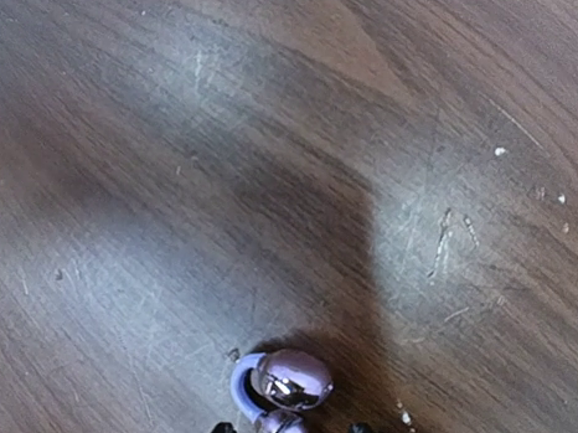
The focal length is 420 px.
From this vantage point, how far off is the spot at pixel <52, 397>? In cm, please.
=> It's 12.1 centimeters away.
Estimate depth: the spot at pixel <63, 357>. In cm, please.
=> It's about 12.1 centimeters away.
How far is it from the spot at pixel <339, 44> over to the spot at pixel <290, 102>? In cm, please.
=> Straight line: 2.2 centimeters.
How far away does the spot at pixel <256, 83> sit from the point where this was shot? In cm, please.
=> The depth is 11.4 centimeters.
